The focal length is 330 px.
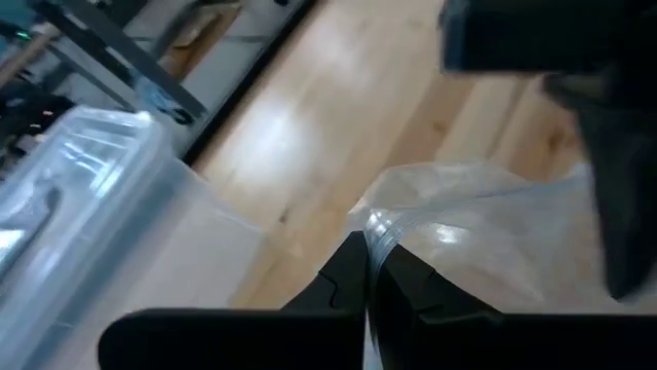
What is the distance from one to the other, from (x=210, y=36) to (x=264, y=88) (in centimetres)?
156.6

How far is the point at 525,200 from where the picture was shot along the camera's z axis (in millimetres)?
234

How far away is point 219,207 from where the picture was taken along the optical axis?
1.294 ft

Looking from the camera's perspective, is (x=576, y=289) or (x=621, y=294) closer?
(x=621, y=294)

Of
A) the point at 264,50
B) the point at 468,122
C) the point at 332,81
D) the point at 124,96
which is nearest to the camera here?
the point at 468,122

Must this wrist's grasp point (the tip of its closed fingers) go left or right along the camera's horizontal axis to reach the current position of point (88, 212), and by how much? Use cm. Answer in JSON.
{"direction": "left", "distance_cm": 16.1}

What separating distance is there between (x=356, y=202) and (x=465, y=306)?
0.25m

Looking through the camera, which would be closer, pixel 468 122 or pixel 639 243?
pixel 639 243

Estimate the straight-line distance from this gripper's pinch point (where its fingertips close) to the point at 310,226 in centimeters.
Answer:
20.9

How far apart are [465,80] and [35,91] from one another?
3.12 metres

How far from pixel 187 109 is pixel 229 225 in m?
1.70

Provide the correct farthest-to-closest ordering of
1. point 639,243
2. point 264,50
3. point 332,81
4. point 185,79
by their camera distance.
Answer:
point 185,79
point 264,50
point 332,81
point 639,243

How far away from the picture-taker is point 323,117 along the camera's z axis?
15.32 inches

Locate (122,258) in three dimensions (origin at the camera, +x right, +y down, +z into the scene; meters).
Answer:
(-0.270, 0.092, 0.427)

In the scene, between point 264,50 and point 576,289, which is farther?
point 264,50

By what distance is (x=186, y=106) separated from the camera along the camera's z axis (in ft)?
5.96

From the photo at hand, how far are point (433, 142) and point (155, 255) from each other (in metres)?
0.34

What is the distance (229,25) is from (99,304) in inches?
68.39

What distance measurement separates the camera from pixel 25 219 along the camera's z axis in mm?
245

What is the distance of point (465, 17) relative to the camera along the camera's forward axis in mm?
77

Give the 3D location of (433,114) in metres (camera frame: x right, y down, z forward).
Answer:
(0.098, -0.070, 0.317)

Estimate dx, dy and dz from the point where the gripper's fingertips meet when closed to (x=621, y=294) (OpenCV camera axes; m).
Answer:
(0.092, 0.018, 0.006)

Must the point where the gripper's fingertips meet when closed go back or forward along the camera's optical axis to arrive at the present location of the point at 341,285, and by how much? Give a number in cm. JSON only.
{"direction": "back", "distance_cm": 4.2}

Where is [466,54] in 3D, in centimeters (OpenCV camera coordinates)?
(3.3, -3.2, 8.0)

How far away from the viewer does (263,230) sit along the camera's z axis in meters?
0.34

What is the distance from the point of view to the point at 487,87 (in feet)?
1.00

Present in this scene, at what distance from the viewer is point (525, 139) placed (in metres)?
0.26
